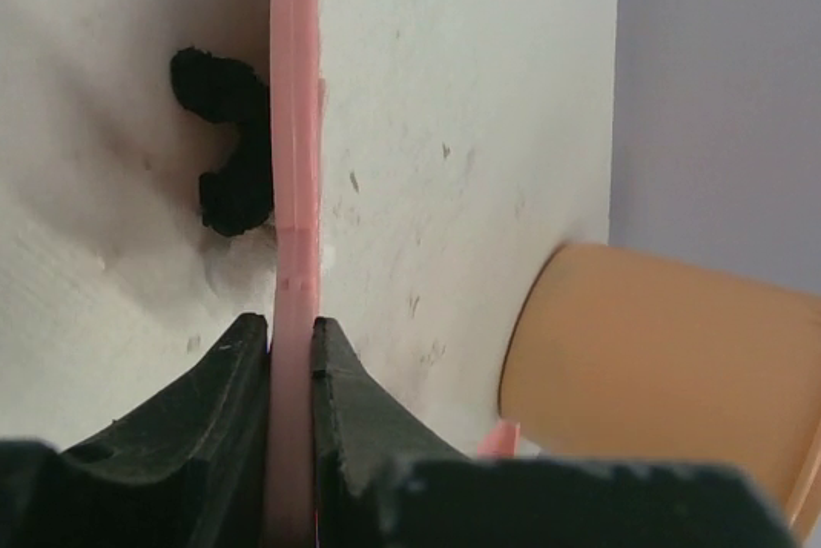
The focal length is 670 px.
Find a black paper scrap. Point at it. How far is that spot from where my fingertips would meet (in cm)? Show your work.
Where the fingertips would meet: at (291, 328), depth ≈ 14.9 cm
Black paper scrap: at (240, 201), depth ≈ 23.6 cm
Ahead = object depth - fingertip depth = 23.6 - 14.9 = 8.7 cm
Right of the fingertips ≈ -2.1 cm
Down from the fingertips ≈ -3.5 cm
Distance = √(ahead² + right² + down²) = √(8.7² + (-2.1)² + (-3.5)²) = 9.6 cm
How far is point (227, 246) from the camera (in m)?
0.255
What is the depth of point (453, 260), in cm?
44.3
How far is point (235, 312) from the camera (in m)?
0.270
